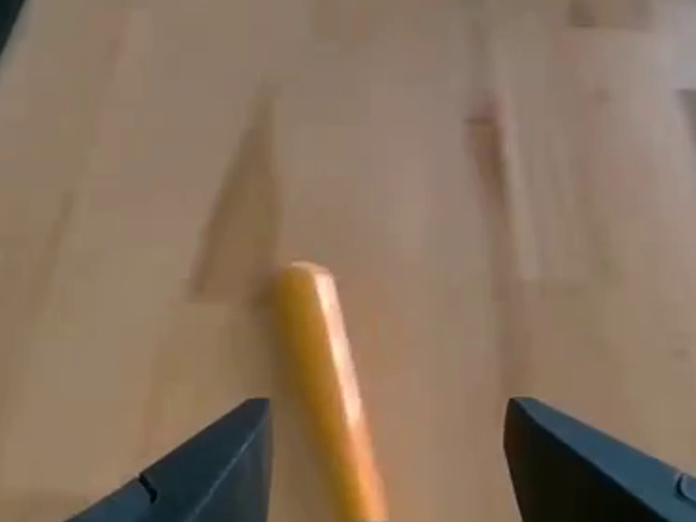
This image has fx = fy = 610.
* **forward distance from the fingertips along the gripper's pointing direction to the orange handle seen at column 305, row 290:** 11.7cm.
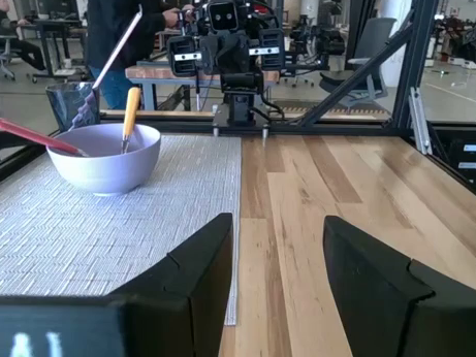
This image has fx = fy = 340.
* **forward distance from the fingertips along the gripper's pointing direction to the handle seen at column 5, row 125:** 29.9cm.
